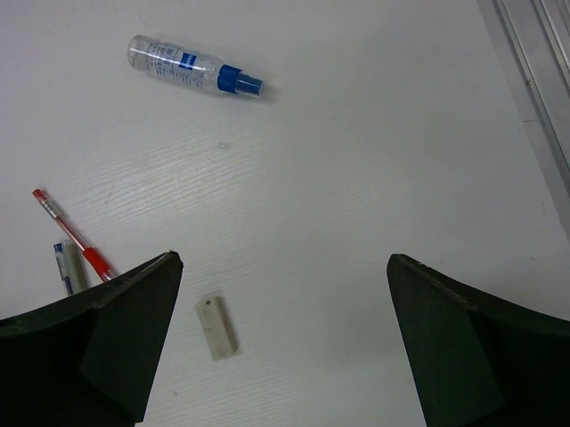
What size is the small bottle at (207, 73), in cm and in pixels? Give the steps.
Actual span ≈ 13.0 cm
Edge pixels: (128, 49), (262, 90)
Span in the image = √((262 - 128)² + (90 - 49)²) = 140 px
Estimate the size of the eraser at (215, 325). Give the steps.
Actual span ≈ 5.4 cm
Edge pixels: (207, 299), (227, 357)
Span in the image = √((227 - 207)² + (357 - 299)²) = 61 px
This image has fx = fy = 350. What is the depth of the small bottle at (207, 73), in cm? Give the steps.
Depth = focal length · actual span / span in the image = 350 · 13.0 / 140 = 32.5 cm
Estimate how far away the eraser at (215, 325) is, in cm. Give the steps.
Depth = focal length · actual span / span in the image = 350 · 5.4 / 61 = 31.0 cm
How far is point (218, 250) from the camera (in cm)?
32.6
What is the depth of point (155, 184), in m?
0.337
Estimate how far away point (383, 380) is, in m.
0.300
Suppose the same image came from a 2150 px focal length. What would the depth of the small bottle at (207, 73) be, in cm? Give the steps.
Depth = focal length · actual span / span in the image = 2150 · 13.0 / 140 = 199.6 cm
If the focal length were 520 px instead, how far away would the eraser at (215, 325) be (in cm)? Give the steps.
Depth = focal length · actual span / span in the image = 520 · 5.4 / 61 = 46.0 cm
